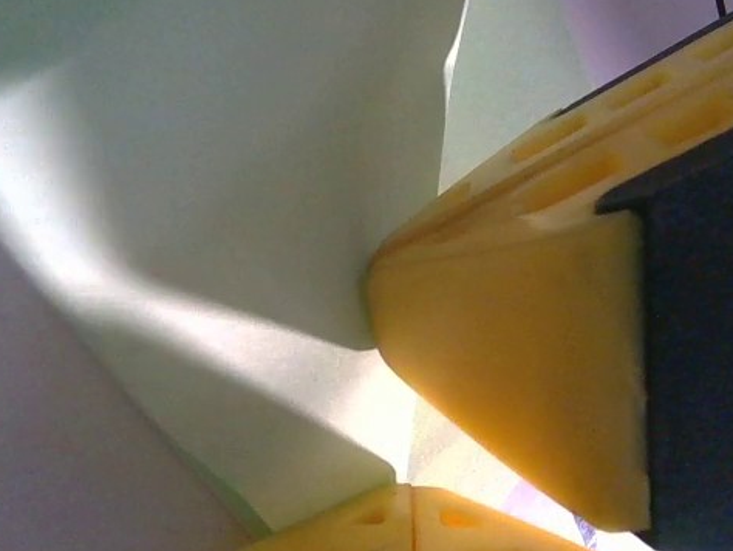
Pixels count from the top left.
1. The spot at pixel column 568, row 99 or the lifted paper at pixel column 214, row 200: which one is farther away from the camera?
the spot at pixel column 568, row 99
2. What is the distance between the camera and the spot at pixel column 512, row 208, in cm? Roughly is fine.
6 centimeters
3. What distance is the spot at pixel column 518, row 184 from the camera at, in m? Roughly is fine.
0.07 meters
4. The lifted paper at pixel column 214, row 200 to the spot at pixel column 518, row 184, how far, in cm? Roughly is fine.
4 centimeters
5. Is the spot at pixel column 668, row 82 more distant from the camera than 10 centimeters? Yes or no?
no
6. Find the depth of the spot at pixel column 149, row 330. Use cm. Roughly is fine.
7 centimeters
